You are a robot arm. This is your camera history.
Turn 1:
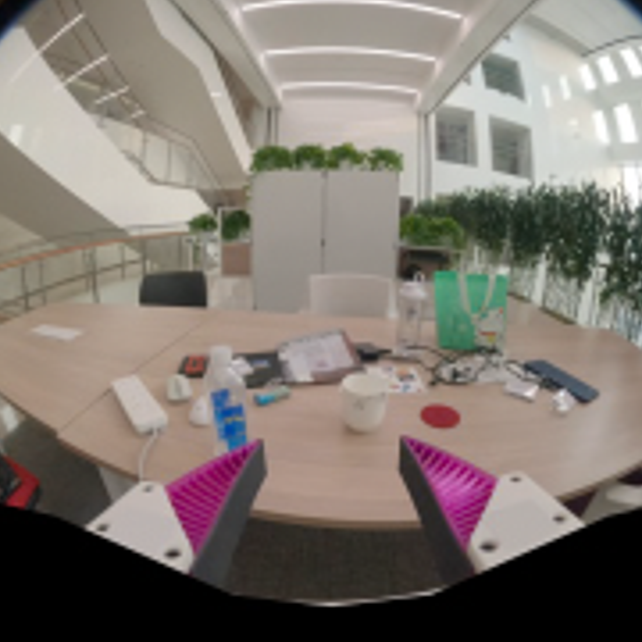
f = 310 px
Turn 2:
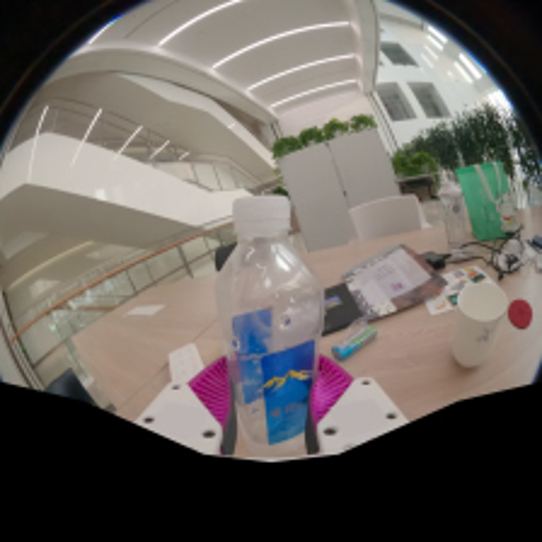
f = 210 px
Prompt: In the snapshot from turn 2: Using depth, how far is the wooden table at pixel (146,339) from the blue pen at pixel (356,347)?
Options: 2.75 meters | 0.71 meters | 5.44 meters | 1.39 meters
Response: 0.71 meters

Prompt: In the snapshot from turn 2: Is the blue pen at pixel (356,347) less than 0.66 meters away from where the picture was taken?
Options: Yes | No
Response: Yes

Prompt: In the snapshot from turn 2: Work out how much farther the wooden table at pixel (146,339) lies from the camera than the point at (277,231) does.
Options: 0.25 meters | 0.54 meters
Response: 0.54 meters

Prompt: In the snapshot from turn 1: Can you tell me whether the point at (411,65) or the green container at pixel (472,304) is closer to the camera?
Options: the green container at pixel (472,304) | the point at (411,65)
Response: the green container at pixel (472,304)

